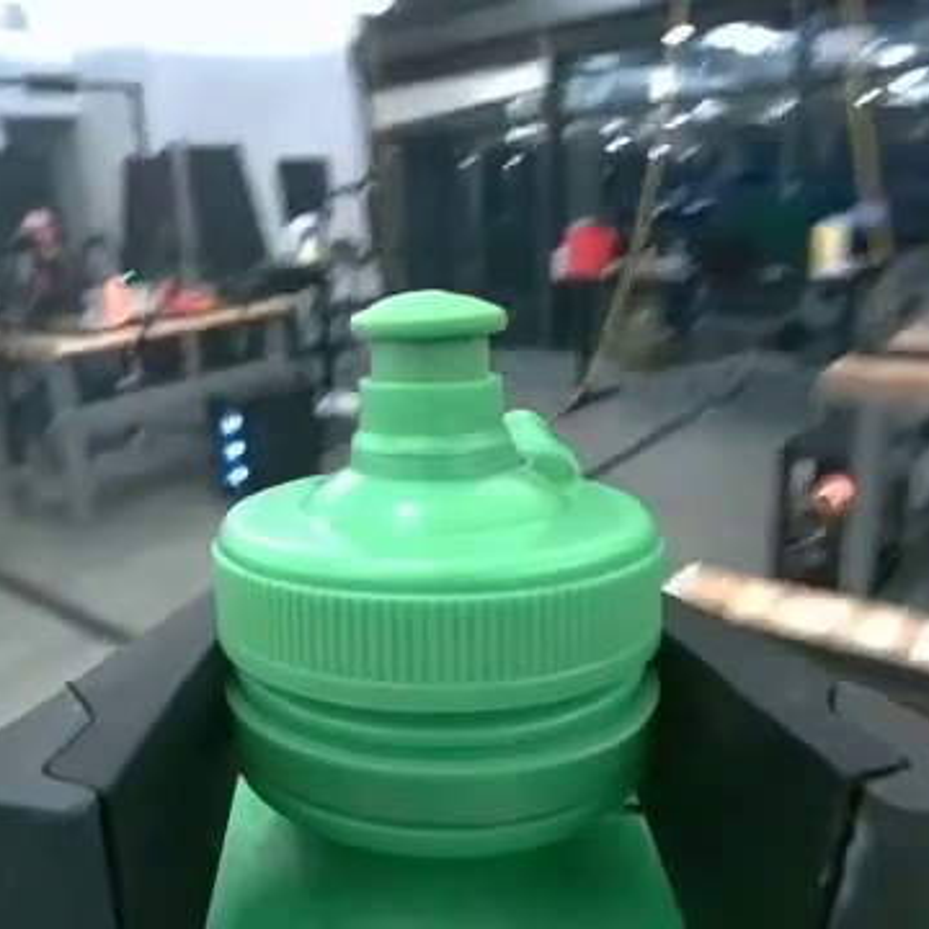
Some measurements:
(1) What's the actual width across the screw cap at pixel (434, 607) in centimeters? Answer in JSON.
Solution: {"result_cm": 4.4}
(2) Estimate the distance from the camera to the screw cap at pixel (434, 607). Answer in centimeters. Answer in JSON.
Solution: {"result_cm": 7.2}
